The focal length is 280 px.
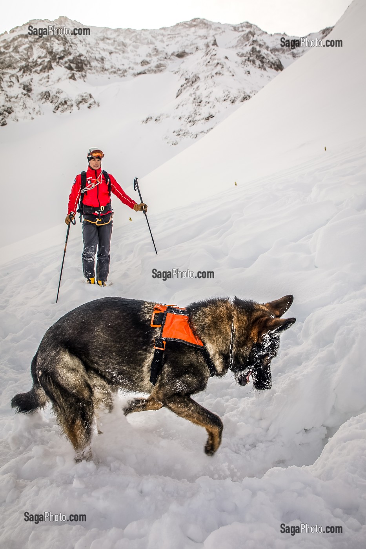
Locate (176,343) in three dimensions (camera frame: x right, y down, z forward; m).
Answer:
(-0.06, 0.70, 2.88)

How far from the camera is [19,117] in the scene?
6456 cm

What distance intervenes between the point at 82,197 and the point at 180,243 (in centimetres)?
272

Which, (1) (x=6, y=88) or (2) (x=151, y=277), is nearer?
(2) (x=151, y=277)

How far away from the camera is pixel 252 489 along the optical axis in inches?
89.8

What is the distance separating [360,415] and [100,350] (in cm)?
252

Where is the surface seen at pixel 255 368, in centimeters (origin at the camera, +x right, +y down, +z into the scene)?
(78, 100, 304)

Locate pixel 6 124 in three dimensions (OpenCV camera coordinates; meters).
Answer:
(-38.95, -33.27, 62.84)

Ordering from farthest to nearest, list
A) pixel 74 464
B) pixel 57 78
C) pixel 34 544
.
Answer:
1. pixel 57 78
2. pixel 74 464
3. pixel 34 544

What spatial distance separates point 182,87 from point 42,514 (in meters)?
78.3

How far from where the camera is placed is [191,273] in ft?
19.7

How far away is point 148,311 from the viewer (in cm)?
316

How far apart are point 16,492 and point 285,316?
3648mm

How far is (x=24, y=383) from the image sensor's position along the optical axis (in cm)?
412

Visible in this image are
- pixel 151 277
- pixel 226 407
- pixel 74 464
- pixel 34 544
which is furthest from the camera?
pixel 151 277

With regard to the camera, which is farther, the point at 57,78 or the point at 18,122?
the point at 57,78

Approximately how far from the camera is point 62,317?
308cm

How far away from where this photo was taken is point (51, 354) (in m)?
2.75

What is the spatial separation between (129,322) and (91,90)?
89.6m

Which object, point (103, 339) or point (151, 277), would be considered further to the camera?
point (151, 277)

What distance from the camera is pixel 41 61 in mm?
77250

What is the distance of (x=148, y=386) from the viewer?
297 centimetres

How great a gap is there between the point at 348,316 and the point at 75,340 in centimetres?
321
